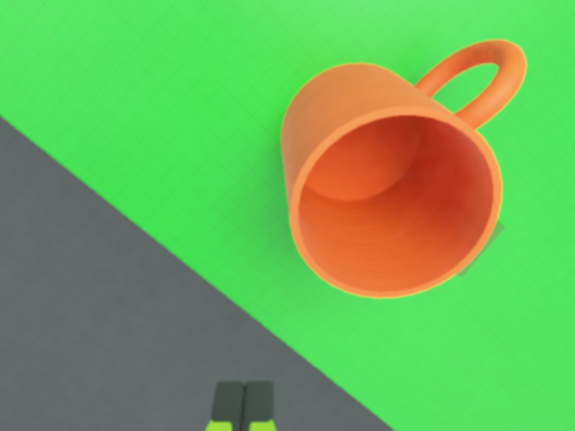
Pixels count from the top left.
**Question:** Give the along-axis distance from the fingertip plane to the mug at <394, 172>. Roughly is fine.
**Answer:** The mug at <394, 172> is 177mm ahead.

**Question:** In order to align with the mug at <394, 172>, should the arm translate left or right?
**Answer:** I'd say right.

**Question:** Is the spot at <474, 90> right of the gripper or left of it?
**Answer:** From what I can see, right.

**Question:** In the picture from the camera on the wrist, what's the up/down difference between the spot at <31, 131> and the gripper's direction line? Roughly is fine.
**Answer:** Looks like 13mm up.

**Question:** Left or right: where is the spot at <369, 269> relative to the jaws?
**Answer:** Should be right.

